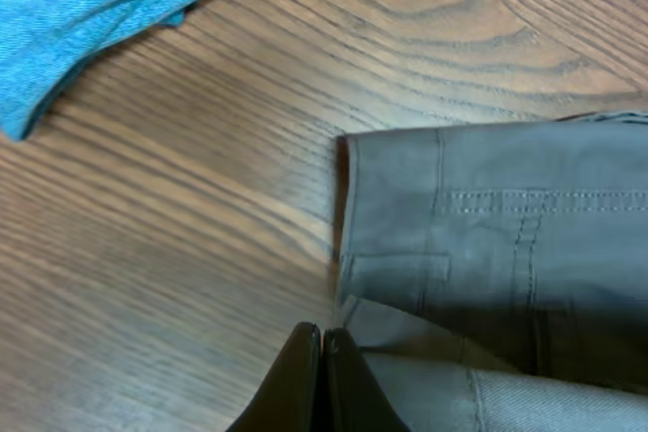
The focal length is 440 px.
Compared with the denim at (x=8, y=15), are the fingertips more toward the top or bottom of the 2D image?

bottom

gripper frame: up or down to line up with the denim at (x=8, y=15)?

up

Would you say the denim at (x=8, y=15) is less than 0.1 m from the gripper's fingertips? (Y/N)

N

